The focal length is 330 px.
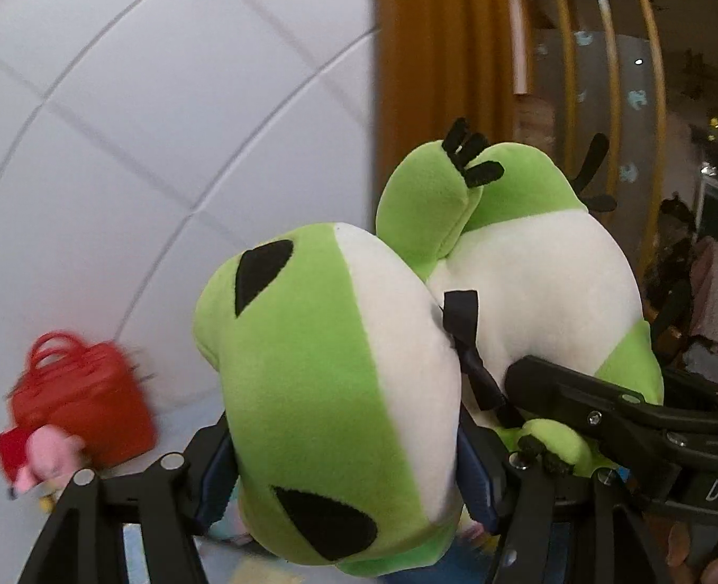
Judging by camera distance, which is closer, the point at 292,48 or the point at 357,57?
the point at 292,48

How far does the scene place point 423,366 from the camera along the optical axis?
89mm

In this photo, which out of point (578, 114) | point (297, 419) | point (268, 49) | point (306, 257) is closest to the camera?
point (297, 419)

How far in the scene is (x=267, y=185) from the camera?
2.146ft

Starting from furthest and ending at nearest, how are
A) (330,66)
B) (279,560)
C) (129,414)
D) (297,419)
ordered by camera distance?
1. (330,66)
2. (129,414)
3. (279,560)
4. (297,419)

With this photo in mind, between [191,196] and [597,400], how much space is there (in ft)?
2.20

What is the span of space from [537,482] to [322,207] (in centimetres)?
74.7

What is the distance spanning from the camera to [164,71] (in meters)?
0.43

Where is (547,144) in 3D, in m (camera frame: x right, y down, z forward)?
(0.697, -0.549, 0.962)

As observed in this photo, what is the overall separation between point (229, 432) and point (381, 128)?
763 millimetres

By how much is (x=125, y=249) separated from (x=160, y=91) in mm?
316

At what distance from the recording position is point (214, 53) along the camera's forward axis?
0.47 meters

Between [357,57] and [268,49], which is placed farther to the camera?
[357,57]

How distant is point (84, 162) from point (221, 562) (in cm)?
73.4

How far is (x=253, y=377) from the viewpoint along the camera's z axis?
80mm

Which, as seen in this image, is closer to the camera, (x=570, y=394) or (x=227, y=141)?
(x=570, y=394)

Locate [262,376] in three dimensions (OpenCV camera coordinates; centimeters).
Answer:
(-2.5, 2.2, 8.0)

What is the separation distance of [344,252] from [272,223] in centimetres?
64.0

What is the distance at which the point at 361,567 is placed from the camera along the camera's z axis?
0.307 ft

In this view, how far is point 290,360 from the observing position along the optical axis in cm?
8.0

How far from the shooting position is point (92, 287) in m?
0.49

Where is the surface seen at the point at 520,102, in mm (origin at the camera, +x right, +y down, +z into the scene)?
(590, -688, 927)

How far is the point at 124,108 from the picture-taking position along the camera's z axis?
1.352 feet
